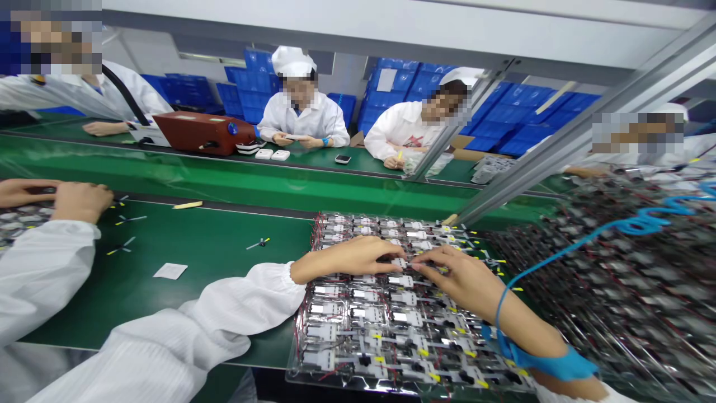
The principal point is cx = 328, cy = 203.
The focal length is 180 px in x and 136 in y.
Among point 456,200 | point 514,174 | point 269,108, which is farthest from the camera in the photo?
point 269,108

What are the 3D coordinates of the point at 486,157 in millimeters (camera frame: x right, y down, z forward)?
(833, -325, 929)

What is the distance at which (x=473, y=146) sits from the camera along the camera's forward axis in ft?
11.37

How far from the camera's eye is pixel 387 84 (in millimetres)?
2352

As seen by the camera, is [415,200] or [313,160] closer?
[415,200]

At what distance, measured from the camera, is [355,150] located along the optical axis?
1.04 meters

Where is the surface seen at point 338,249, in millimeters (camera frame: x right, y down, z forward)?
(16, 89, 263)

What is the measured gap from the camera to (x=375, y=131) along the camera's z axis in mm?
939

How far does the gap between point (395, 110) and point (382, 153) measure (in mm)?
310

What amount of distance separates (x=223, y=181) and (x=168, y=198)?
0.52 m

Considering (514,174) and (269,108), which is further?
(269,108)

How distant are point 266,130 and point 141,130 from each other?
50.8 centimetres

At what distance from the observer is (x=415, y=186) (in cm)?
77.1

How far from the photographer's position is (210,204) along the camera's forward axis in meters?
0.51

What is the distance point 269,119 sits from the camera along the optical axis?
0.95 meters

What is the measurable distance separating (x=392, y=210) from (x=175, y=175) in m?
1.25

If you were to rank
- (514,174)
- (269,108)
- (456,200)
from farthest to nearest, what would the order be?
(269,108)
(456,200)
(514,174)

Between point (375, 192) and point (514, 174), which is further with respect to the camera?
point (375, 192)

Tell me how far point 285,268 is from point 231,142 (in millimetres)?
776

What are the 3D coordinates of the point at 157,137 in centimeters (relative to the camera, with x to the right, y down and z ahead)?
(-71.7, -37.0, 73.6)

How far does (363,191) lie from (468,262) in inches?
29.80

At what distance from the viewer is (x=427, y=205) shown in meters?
0.81

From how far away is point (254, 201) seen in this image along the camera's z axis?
1.11m
